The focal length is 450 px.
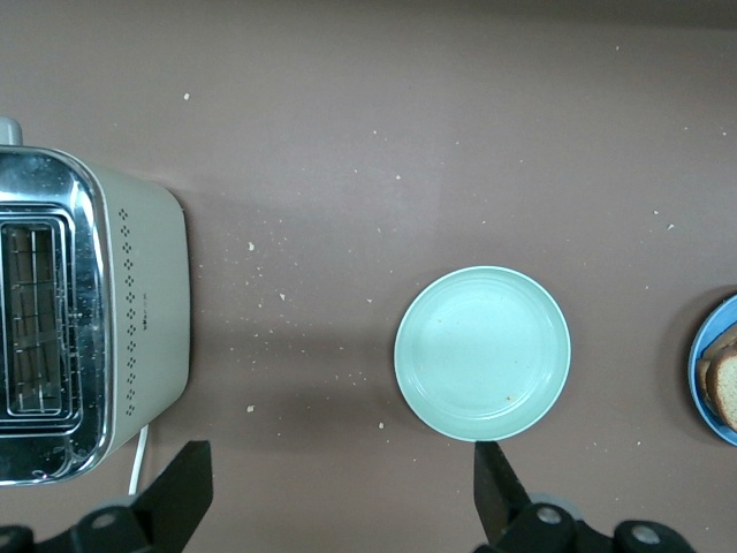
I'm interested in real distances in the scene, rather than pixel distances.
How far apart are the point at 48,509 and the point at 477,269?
55.8 cm

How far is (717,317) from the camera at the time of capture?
51.7cm

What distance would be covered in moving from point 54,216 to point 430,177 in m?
0.35

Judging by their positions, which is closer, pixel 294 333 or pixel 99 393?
pixel 99 393

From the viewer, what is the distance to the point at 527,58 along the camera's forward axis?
1.631 feet

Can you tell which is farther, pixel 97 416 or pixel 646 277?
pixel 646 277

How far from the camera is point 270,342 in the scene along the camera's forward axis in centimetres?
50.6

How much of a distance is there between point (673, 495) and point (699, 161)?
40.0 centimetres

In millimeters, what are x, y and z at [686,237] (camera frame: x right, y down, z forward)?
(369, -51, 518)

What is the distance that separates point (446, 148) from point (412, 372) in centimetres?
25.5

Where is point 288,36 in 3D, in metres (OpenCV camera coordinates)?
(-0.092, -0.268, 0.485)

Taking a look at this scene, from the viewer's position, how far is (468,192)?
19.85 inches

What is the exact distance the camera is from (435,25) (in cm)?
49.1

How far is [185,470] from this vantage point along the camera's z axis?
13.0 centimetres

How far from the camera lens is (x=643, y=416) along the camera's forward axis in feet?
1.74

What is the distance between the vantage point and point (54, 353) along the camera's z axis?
36.2 cm

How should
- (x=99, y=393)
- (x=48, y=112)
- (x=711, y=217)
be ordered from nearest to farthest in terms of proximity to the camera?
(x=99, y=393)
(x=48, y=112)
(x=711, y=217)

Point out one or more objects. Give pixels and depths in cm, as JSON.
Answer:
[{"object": "toaster", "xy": [139, 310], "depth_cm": 36.7}, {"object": "pale green plate", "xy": [483, 351], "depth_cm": 51.1}]
